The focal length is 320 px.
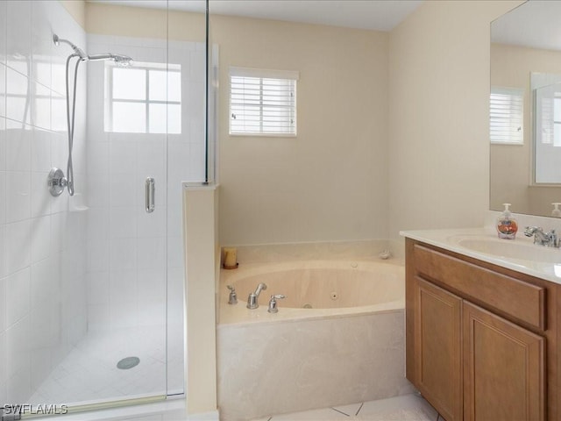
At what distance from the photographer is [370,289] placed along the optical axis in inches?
97.3

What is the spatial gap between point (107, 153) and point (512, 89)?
2.40 metres

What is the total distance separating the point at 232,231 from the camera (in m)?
2.65

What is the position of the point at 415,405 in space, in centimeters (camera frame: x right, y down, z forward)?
(71, 102, 170)

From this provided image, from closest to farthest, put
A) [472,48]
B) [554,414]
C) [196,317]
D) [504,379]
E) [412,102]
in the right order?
[554,414] < [504,379] < [196,317] < [472,48] < [412,102]

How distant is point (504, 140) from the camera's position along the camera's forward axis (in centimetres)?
178

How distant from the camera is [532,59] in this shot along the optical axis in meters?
1.61

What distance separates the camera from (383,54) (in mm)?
2857

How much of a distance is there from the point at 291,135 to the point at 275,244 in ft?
3.01

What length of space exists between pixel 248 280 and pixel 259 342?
752 mm

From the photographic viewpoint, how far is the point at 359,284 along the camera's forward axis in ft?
8.26

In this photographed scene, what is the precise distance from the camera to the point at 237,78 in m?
2.61

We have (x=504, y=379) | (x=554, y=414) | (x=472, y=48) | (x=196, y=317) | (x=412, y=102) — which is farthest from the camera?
(x=412, y=102)

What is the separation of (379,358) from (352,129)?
1.84m

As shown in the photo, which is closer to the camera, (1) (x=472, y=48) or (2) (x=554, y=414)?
(2) (x=554, y=414)

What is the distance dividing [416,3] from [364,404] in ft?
8.89

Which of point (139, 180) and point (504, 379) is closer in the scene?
point (504, 379)

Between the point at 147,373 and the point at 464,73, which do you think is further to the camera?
the point at 464,73

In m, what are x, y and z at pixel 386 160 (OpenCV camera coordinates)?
(0.94, -0.45, 2.90)

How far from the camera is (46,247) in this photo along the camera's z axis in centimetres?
179

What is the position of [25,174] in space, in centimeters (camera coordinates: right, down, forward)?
(-128, -18, 163)

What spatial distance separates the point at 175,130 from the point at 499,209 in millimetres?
2100

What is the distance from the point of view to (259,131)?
2676 millimetres
